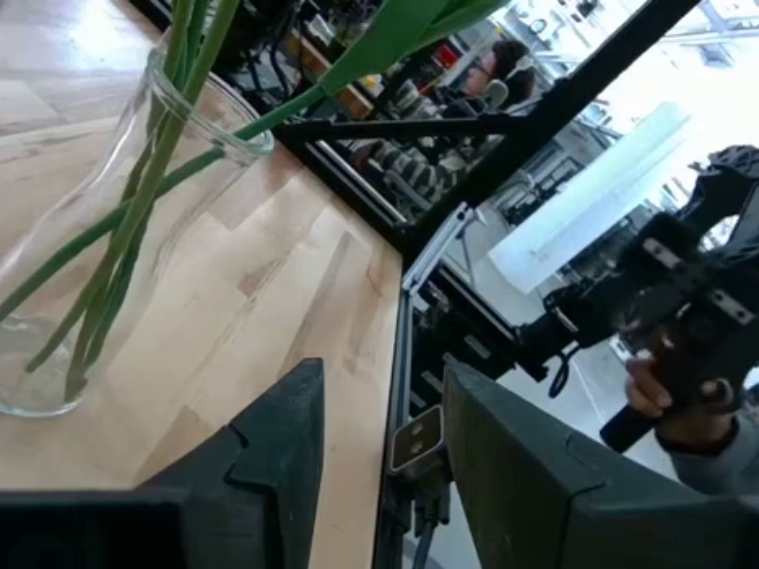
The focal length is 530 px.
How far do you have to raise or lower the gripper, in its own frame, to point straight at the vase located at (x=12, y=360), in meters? 0.036 meters down
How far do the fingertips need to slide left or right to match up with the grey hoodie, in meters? 0.273 meters to the right
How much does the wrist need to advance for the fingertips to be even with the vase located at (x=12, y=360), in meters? approximately 0.084 meters
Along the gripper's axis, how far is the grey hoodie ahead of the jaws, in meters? approximately 0.206 meters
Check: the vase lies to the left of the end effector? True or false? true
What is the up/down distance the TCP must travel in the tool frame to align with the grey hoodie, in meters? 0.171 meters down
